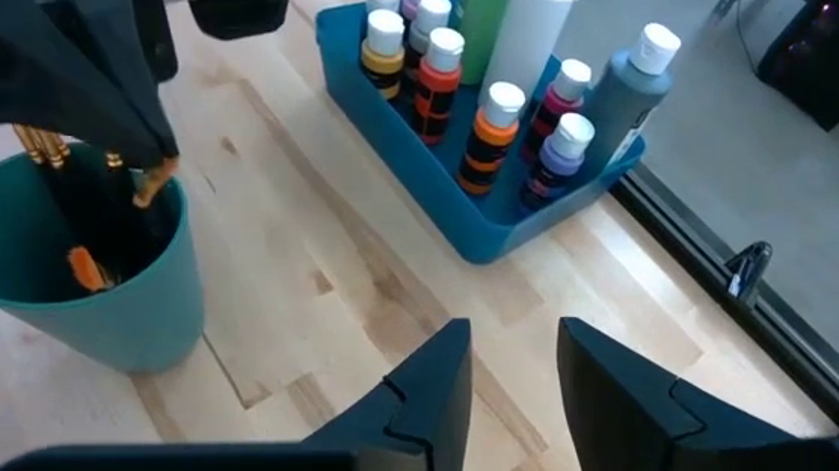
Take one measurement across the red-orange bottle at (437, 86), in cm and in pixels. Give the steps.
Real span: about 3.0 cm
Edges: (419, 81), (455, 91)
Span in pixels = sqrt((455 - 419)^2 + (91 - 81)^2) = 37 px
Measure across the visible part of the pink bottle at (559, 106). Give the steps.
Real span: about 9.7 cm
Edges: (529, 161), (583, 64)
Span in pixels = sqrt((583 - 529)^2 + (161 - 64)^2) = 111 px
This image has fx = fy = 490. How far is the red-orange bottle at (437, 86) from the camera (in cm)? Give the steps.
Distance = focal length * real span / span in pixels = 490 * 3.0 / 37 = 39.7 cm
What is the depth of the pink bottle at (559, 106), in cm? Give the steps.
Distance = focal length * real span / span in pixels = 490 * 9.7 / 111 = 42.8 cm
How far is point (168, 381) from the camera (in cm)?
29.4
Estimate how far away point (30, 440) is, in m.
0.262
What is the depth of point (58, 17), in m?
0.166
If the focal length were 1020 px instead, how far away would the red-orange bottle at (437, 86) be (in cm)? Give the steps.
Distance = focal length * real span / span in pixels = 1020 * 3.0 / 37 = 82.7 cm
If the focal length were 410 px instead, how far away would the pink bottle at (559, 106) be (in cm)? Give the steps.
Distance = focal length * real span / span in pixels = 410 * 9.7 / 111 = 35.8 cm
